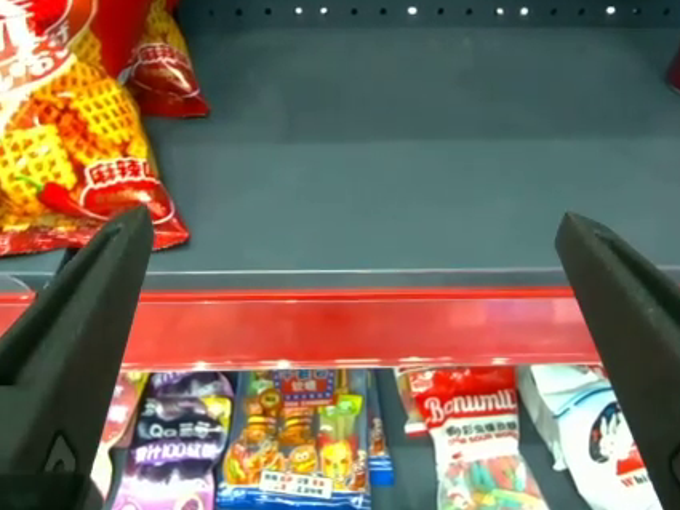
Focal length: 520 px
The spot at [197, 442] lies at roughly 51.4 cm from the camera.
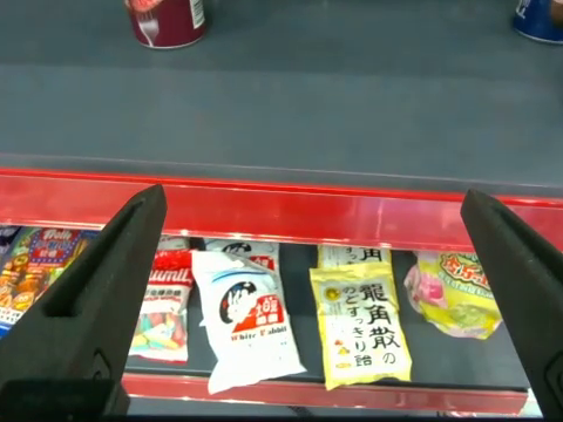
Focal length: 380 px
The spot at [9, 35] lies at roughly 32.6 cm from the camera.
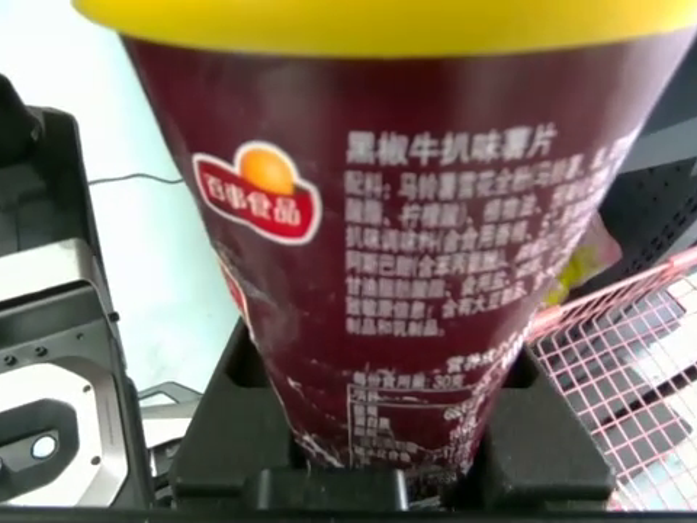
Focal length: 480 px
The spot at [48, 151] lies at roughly 50.3 cm from the camera.
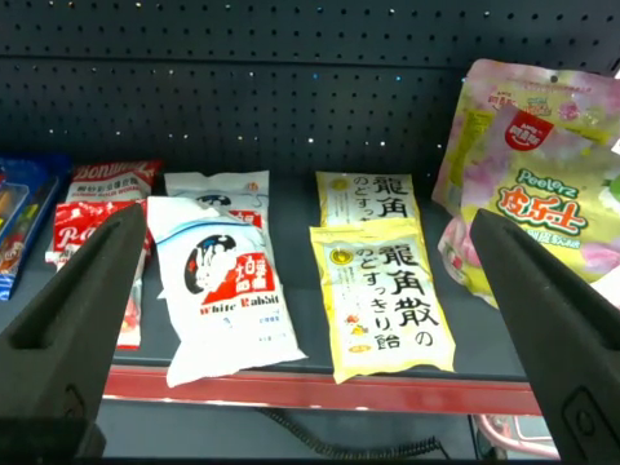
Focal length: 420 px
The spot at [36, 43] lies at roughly 40.9 cm from the camera.
